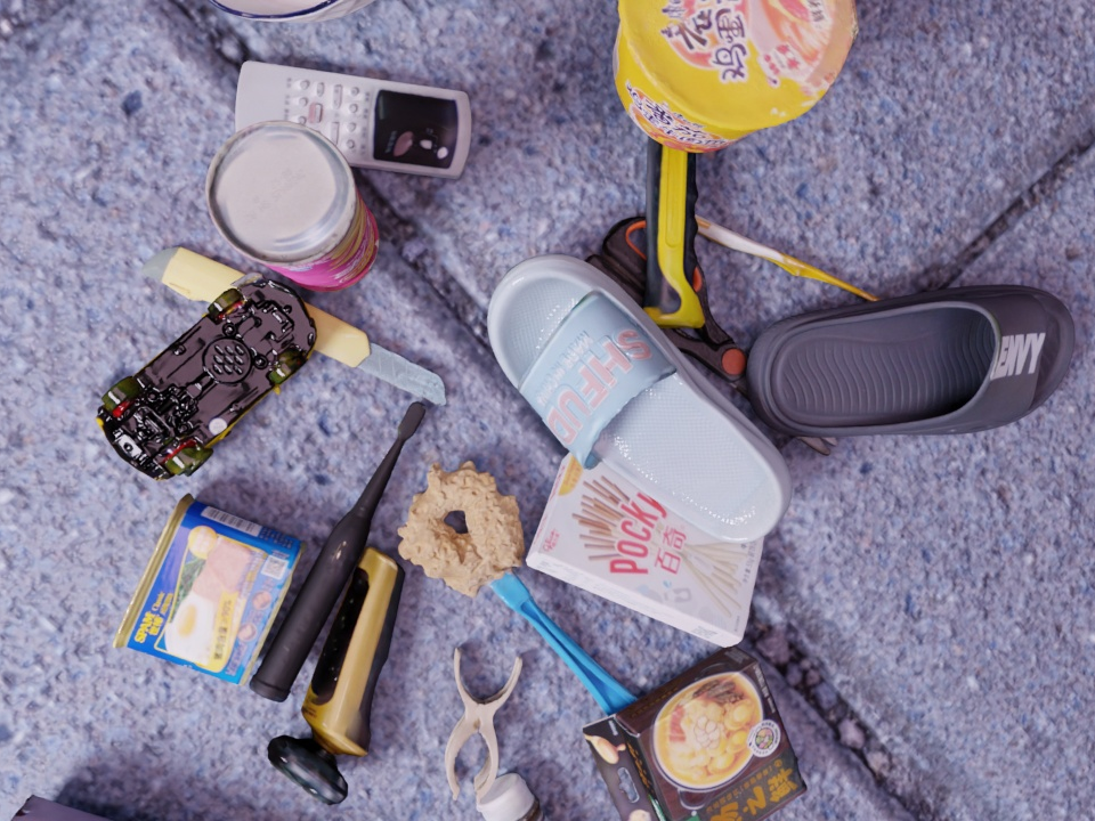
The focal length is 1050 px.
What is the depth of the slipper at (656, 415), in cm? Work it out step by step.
Edge pixels: (505, 274), (760, 539)
Real span across the line of sight ≈ 24.2 cm
Span in the image = sqrt((760 - 505)^2 + (539 - 274)^2) = 368 px
Distance = focal length * real span / span in the image = 1050 * 24.2 / 368 = 69.0 cm
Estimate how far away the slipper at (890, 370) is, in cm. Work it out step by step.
Edge pixels: (747, 383), (1074, 348)
Real span across the line of sight ≈ 23.2 cm
Span in the image = sqrt((1074 - 747)^2 + (383 - 348)^2) = 329 px
Distance = focal length * real span / span in the image = 1050 * 23.2 / 329 = 74.0 cm
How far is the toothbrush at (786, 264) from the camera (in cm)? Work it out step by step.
Edge pixels: (697, 223), (875, 301)
Real span across the line of sight ≈ 14.0 cm
Span in the image = sqrt((875 - 697)^2 + (301 - 223)^2) = 194 px
Distance = focal length * real span / span in the image = 1050 * 14.0 / 194 = 75.8 cm
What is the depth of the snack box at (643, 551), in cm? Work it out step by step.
Edge pixels: (544, 506), (753, 593)
Real span across the line of sight ≈ 15.6 cm
Span in the image = sqrt((753 - 544)^2 + (593 - 506)^2) = 226 px
Distance = focal length * real span / span in the image = 1050 * 15.6 / 226 = 72.5 cm
